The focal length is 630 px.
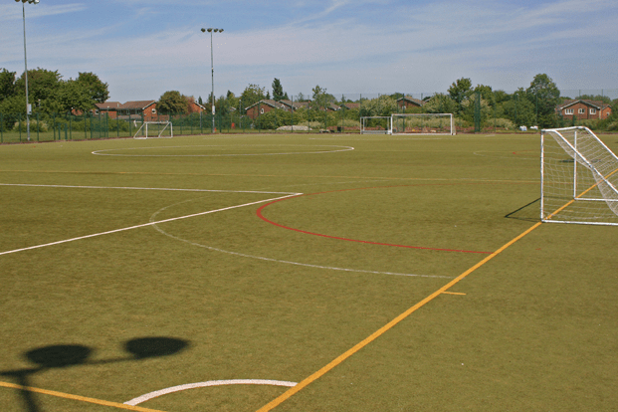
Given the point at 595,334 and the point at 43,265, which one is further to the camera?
the point at 43,265

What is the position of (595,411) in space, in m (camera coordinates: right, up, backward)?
(1.99, -1.43, -4.52)

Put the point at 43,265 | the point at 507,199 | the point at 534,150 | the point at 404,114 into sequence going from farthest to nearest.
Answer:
the point at 404,114
the point at 534,150
the point at 507,199
the point at 43,265

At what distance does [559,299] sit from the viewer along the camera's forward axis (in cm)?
726

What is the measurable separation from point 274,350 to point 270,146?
3871 cm

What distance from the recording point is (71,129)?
63.6 meters

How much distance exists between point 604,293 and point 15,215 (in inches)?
458

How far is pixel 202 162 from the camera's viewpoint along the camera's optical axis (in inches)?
1130

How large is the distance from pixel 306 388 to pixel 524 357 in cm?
198

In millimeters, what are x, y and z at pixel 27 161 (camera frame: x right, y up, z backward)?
(-14012, 2200, -30784)

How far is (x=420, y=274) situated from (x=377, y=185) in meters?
10.4

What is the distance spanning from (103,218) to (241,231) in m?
3.50

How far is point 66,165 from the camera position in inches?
1098

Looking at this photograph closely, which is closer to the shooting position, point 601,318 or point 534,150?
point 601,318

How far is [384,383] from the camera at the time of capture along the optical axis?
494 cm

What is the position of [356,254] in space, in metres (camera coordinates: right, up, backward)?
(0.72, -0.73, -9.60)

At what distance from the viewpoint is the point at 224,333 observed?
6.08 metres

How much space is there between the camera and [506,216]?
513 inches

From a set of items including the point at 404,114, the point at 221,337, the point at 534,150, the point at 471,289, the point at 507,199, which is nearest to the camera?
the point at 221,337

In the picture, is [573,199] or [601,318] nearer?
[601,318]

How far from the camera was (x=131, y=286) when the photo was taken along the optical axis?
786 cm

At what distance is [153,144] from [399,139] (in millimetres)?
21583

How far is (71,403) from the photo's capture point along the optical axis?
461 cm
